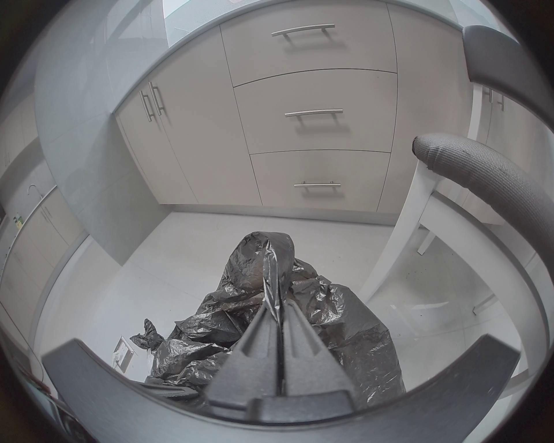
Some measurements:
Prompt: does the camera sit more than 20 centimetres from pixel column 375, row 135
(yes/no)
Response: Yes.

Prompt: Depth difference? pixel column 331, row 254 vs. pixel column 393, row 324. In centimeters, please.
Response: 22.2 centimetres.

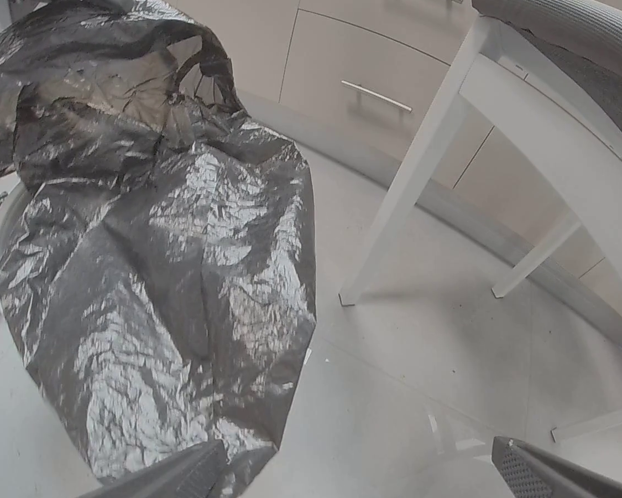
Prompt: does the camera sit more than 100 centimetres from pixel column 476, row 200
(yes/no)
Response: No.

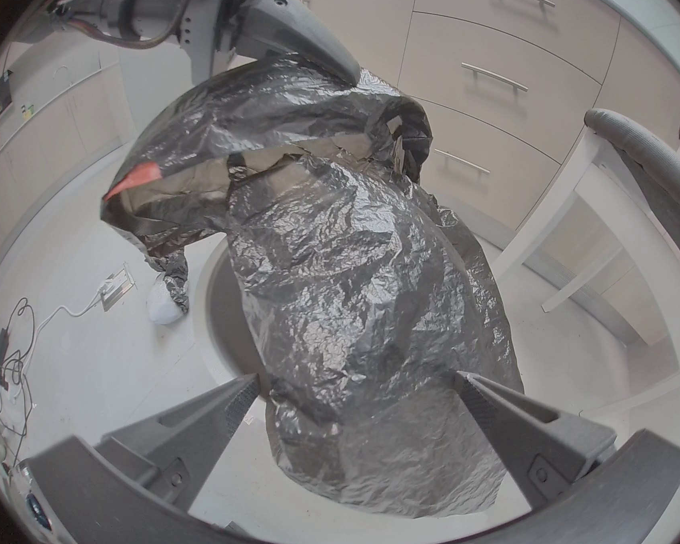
Prompt: does the camera sit more than 5 centimetres from pixel column 316, row 310
(yes/no)
Response: Yes.

